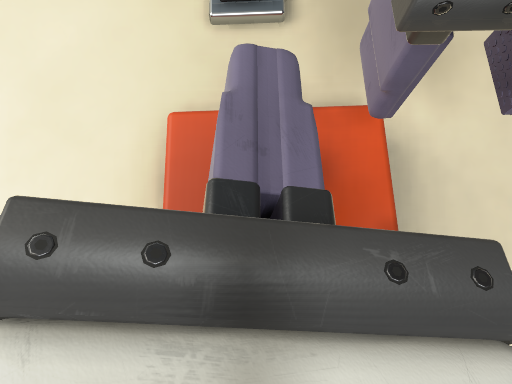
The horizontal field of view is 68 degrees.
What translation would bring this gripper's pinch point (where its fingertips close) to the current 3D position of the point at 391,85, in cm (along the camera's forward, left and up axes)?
(1.0, -5.0, 0.6)

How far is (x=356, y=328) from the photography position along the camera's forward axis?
0.06 meters

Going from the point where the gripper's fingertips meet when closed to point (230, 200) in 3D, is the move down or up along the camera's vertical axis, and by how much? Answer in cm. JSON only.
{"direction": "down", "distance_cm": 3.5}

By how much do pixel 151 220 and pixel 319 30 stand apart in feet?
0.77

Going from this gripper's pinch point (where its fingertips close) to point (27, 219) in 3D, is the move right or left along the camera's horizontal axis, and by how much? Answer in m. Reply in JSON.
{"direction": "left", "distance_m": 0.037}

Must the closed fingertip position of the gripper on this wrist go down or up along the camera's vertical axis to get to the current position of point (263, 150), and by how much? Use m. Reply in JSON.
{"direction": "down", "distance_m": 0.023}

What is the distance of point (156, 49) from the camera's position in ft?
0.85

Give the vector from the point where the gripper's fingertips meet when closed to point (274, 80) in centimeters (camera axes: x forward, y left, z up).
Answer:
(-2.4, -0.5, -0.2)

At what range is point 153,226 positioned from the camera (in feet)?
0.21

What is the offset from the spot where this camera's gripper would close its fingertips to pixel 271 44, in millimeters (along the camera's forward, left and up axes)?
(130, -11, 67)

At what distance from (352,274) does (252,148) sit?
0.120 feet

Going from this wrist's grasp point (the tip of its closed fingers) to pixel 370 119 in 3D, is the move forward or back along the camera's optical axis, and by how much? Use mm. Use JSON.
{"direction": "forward", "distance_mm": 77}

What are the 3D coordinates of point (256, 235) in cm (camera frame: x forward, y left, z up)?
(6.8, 0.0, -0.8)

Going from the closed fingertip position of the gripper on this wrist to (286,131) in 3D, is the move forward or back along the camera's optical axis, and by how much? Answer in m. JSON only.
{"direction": "back", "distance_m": 0.035}

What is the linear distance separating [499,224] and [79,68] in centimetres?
28.1

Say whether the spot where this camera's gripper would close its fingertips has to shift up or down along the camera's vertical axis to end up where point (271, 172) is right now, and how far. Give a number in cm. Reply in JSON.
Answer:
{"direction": "down", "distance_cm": 2.9}

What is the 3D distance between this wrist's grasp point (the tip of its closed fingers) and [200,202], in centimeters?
8.2

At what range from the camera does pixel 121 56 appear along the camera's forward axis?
0.846 ft

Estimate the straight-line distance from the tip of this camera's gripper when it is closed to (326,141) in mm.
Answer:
84

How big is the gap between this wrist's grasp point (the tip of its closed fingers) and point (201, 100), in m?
0.13
